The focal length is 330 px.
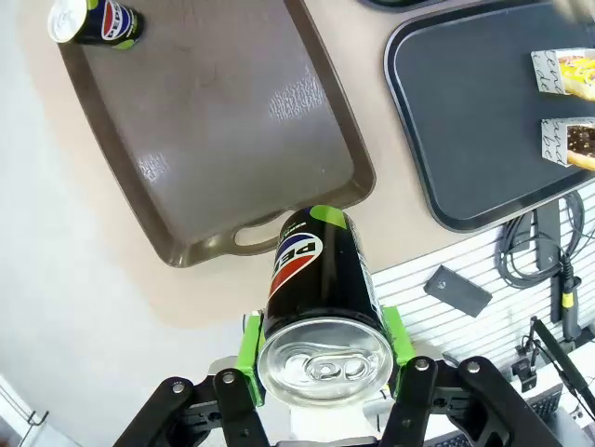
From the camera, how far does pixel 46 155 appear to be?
0.375 meters

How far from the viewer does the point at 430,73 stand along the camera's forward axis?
1.072ft

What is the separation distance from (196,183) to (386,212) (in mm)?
235

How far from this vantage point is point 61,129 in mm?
359

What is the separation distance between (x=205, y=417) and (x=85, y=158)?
0.423 metres

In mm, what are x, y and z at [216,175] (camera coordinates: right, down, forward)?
(-105, -78, 386)

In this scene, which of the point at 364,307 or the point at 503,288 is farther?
the point at 503,288

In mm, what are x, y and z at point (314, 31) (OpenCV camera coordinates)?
(11, -214, 299)

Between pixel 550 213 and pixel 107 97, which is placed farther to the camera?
pixel 550 213

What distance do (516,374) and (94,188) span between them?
3.252 feet

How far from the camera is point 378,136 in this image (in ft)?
1.192

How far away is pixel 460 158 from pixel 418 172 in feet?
0.192

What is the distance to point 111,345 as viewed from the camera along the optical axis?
0.549m

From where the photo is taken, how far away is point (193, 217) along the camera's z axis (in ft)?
1.351

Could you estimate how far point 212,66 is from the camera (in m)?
0.329

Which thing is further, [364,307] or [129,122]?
[129,122]

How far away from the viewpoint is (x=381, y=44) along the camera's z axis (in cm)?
31.7

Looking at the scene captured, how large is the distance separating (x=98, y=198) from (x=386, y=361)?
0.445 meters

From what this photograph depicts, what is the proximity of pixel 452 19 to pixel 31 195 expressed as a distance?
2.075 ft

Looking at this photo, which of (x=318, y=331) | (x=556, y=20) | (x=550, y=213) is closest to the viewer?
(x=318, y=331)

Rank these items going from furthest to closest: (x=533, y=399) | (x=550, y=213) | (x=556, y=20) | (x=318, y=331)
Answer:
(x=533, y=399) → (x=550, y=213) → (x=556, y=20) → (x=318, y=331)

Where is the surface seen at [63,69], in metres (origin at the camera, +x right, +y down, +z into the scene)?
(-0.318, -0.226, 0.322)

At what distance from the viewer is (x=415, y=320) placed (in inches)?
25.95
